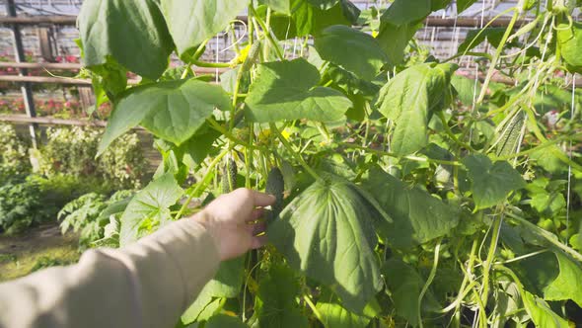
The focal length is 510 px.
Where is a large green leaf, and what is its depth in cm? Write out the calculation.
Location: (331, 239)
Edges: (305, 190), (366, 302)
Span in the image = sqrt((366 - 305)**2 + (302 - 190)**2) = 128 px
Actual span ~ 22.2 cm
Distance from the camera = focal length * actual span / span in the image = 510 * 22.2 / 128 = 88.5 cm
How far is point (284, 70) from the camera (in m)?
0.936
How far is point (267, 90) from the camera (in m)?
0.885
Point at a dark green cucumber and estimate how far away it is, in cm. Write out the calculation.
Location: (276, 192)
Edges: (274, 218), (276, 167)
Span in the image = sqrt((276 - 274)**2 + (218 - 167)**2) = 51 px
Actual span ~ 9.9 cm
Distance from the camera = focal length * actual span / span in the image = 510 * 9.9 / 51 = 99.0 cm
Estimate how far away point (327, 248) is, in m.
0.887
